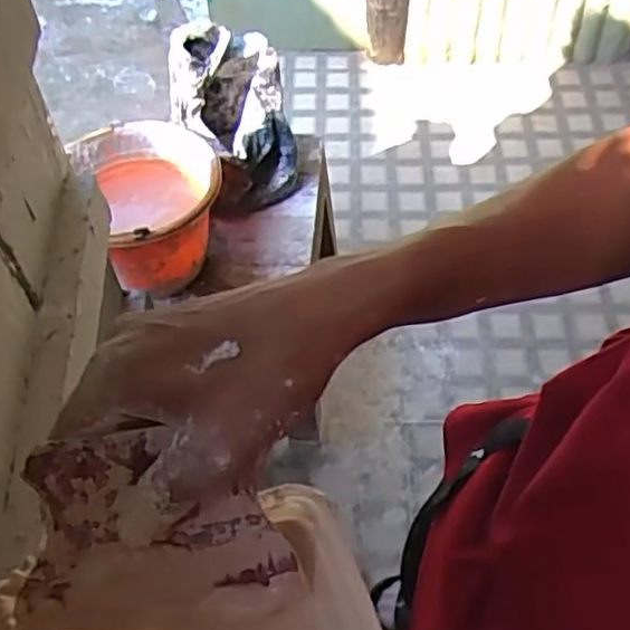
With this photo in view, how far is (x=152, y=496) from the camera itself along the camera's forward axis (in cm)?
28.4

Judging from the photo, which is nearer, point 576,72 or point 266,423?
point 266,423

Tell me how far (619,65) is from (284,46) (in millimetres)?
1018

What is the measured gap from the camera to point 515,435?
434 mm

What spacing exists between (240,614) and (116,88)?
2.006m

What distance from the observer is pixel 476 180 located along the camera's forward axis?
1.995 metres

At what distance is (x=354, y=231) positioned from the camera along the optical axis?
6.279ft

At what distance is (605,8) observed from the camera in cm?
202.3

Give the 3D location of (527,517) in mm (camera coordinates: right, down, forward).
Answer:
(102, 97, 349)

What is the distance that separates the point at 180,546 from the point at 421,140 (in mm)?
1921

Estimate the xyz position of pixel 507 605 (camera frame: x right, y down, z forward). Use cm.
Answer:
(9.5, 14.4, 36.2)

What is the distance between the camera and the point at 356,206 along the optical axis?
6.340ft

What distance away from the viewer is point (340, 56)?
2253 millimetres

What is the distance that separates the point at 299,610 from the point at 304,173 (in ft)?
3.637

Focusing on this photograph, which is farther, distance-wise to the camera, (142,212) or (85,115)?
(85,115)

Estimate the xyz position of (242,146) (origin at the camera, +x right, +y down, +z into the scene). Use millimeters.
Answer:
(-120, -280, 1208)

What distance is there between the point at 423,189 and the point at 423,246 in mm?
1734

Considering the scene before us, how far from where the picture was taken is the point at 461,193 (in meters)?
1.976

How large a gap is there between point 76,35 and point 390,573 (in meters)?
1.779

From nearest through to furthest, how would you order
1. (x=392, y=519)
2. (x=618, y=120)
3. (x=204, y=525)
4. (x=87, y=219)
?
(x=204, y=525) < (x=87, y=219) < (x=392, y=519) < (x=618, y=120)

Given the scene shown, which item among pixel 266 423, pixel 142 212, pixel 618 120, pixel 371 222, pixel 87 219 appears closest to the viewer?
pixel 266 423

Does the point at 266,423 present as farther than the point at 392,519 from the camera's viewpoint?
No

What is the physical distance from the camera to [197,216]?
108.7 cm
